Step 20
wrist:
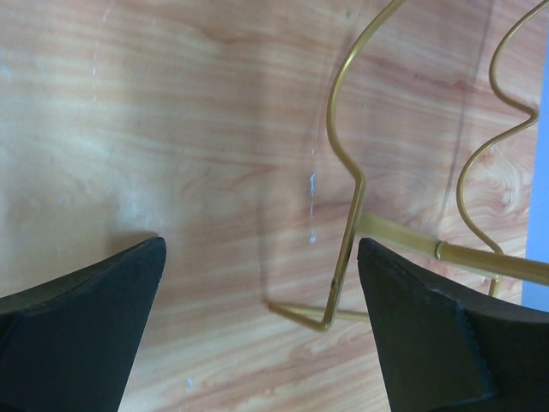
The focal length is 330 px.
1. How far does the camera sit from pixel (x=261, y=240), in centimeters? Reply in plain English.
Depth: 18.2 cm.
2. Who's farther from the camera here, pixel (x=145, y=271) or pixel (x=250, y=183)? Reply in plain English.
Pixel (x=250, y=183) is the more distant one.
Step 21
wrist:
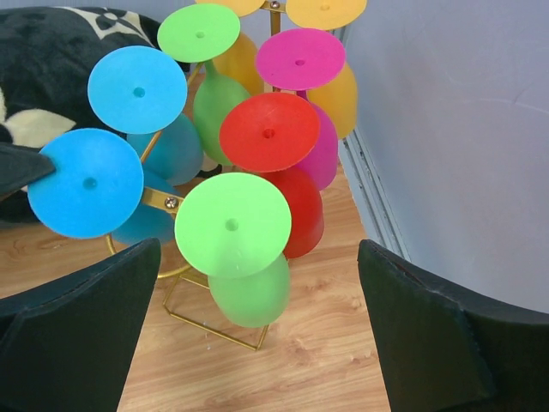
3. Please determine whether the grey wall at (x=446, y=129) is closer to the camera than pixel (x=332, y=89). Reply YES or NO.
NO
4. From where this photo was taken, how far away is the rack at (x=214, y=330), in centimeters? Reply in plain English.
I'd say 50.6 cm.
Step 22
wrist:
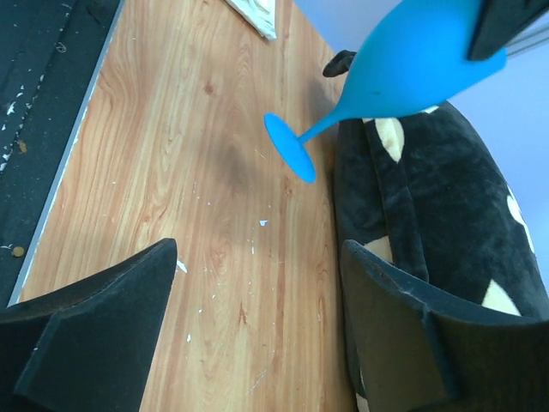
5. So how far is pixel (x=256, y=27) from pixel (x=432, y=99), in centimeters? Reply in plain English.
Straight line: 34.9 cm.
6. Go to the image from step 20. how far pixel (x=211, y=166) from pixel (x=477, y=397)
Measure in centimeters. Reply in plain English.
approx 13.3 cm
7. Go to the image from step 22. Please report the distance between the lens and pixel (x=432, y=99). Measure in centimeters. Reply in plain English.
Approximately 24.4 cm.
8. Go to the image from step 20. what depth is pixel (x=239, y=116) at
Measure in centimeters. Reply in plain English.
Looks like 16.8 cm.
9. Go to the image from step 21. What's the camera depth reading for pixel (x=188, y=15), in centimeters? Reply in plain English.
30.4 cm, roughly.
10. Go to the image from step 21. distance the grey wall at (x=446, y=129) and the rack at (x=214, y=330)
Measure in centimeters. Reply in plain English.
They're about 44.0 cm apart.
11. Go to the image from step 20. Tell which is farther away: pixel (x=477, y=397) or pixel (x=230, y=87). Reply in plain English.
It's pixel (x=230, y=87).
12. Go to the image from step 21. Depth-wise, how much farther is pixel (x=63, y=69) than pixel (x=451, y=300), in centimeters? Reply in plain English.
Looks like 34.1 cm.
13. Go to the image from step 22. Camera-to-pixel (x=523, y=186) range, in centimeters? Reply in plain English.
About 66.8 cm from the camera.
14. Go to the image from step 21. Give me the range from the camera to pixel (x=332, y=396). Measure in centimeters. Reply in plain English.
Roughly 47.4 cm from the viewpoint.
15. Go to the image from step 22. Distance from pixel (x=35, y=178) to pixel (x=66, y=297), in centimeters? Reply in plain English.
approx 19.8 cm
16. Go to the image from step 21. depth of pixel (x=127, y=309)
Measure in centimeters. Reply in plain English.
It's about 11.6 cm away.
